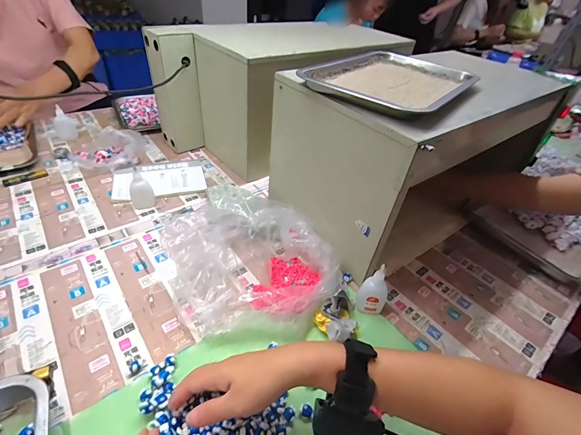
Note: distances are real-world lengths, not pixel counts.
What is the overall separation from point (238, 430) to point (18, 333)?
33.8 centimetres

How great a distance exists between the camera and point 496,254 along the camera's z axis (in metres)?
0.58

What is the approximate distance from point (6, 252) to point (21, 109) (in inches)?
17.87

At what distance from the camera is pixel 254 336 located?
1.437 feet

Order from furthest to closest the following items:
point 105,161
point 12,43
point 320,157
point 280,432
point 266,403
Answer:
point 12,43 > point 105,161 > point 320,157 > point 280,432 > point 266,403

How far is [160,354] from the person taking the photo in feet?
1.37

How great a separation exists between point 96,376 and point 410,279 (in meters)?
0.50

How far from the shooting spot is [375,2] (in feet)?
4.46

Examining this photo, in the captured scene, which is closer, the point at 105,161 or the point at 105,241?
the point at 105,241

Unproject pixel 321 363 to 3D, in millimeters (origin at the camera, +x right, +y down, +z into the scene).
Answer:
(30, 140, 293)

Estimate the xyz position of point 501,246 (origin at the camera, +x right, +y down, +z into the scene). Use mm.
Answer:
(406, 56, 585)

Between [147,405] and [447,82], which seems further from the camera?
[447,82]

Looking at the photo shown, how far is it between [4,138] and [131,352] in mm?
733

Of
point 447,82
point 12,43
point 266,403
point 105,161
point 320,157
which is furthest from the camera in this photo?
point 12,43

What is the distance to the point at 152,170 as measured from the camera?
0.74 meters

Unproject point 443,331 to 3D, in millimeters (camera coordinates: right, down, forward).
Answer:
(235, 175, 468)

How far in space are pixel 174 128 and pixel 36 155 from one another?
1.068 feet

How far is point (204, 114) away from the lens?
2.615ft

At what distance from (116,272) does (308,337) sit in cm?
33.9

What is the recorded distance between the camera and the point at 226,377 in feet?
1.00

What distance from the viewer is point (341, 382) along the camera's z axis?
29.3cm

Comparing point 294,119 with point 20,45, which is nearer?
point 294,119

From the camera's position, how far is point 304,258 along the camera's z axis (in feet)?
1.81
